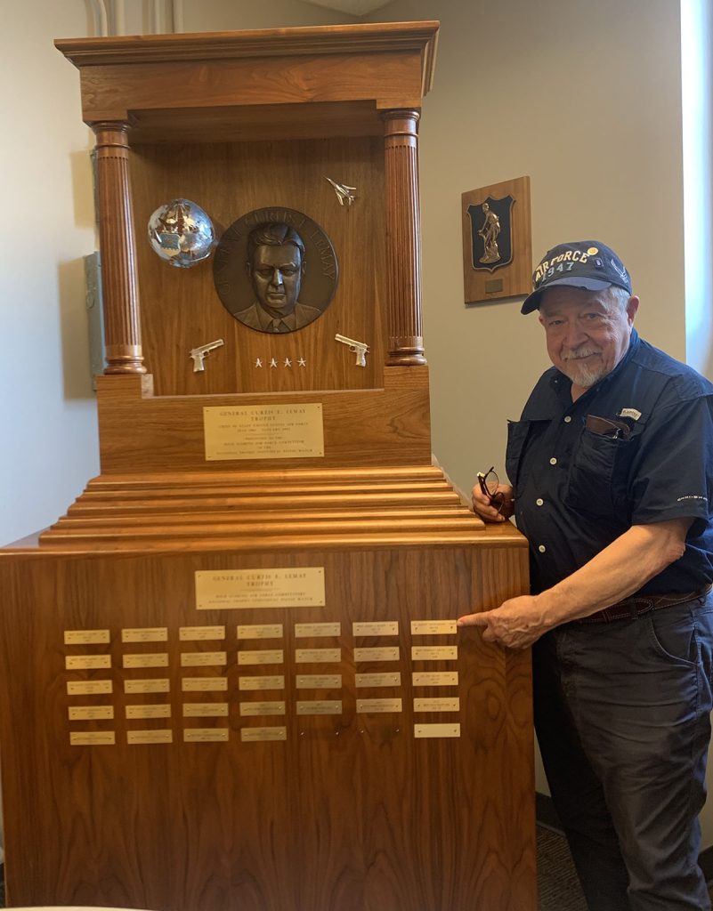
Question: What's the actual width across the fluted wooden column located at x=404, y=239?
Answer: I'd say 0.06 meters.

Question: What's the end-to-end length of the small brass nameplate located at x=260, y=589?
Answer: About 0.24 meters, I think.

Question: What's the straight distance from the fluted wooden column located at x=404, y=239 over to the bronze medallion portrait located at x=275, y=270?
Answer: Best guess: 0.32 meters.

